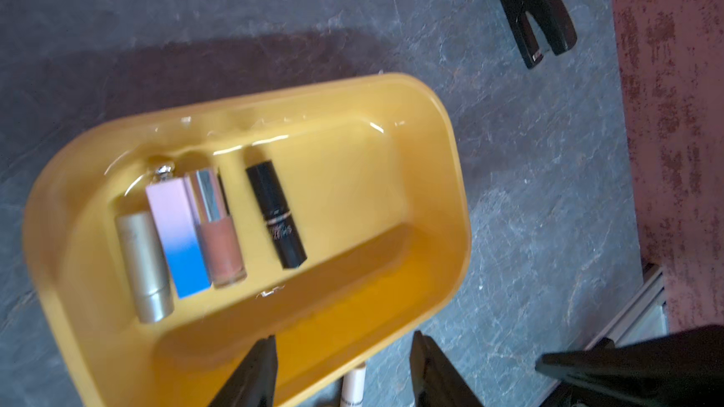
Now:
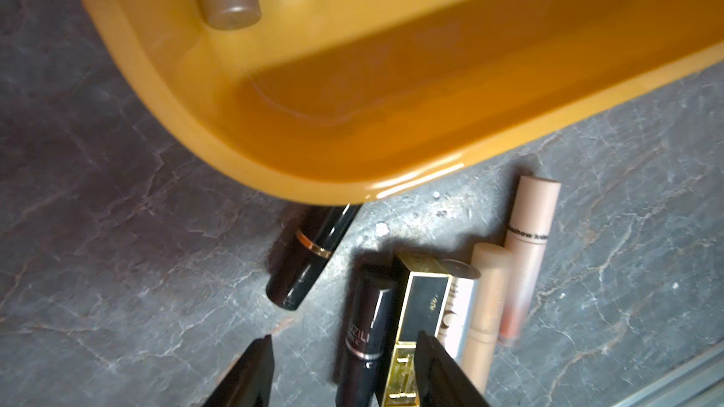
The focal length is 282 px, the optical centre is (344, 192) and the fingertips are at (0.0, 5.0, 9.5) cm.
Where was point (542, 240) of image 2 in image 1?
[357, 406]
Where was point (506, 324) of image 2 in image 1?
out of view
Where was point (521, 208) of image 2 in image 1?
[345, 385]
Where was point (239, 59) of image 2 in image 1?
[157, 329]
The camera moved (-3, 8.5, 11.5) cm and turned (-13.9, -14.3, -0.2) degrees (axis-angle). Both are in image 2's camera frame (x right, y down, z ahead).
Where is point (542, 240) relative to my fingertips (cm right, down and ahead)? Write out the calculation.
In image 1: (357, 406)
Lens distortion: small
Corrected for the turn = (357, 406) rotated by (13.9, 14.3, 0.2) degrees = (423, 319)
Parallax in x = 423 − 542 = -119 px
Pixels from centre = 423 − 344 = 79 px
Depth = (focal length × move right − pixels from centre × move ahead) ÷ parallax = (282 × (-3) − 79 × 11.5) ÷ (-119) = (-846 − 908.5) ÷ (-119) = -1754.5 ÷ (-119) = 14.7 cm
Right of the camera = (x − centre x) × depth ÷ focal length = (542 − 344) × 14.7 ÷ 282 = 10.3 cm
Down from the camera = (y − centre y) × depth ÷ focal length = (240 − 192) × 14.7 ÷ 282 = 2.5 cm
Offset = (right, down, depth) − fingertips = (10.3, 2.5, 14.7) − (0.0, 5.0, 9.5) = (10.3, -2.5, 5.2) cm
Would closing now pinch that exact spot? no
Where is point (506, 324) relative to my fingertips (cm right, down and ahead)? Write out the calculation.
In image 1: out of view, so can't triangulate
Depth ≈ 16.3 cm
Right of the camera ≈ 9.4 cm
Down from the camera ≈ 7.2 cm
Offset = (right, down, depth) − fingertips = (9.4, 7.2, 16.3) − (0.0, 5.0, 9.5) = (9.4, 2.2, 6.8) cm
Would closing now pinch that exact spot? no
